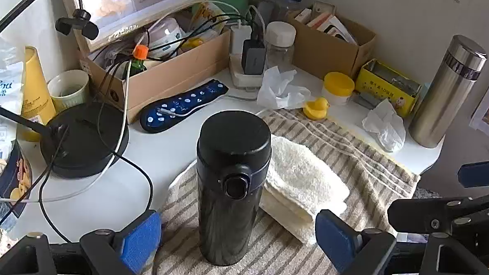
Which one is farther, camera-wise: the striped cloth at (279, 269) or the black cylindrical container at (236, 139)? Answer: The striped cloth
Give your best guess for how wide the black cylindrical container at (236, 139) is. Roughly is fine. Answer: 0.06 m
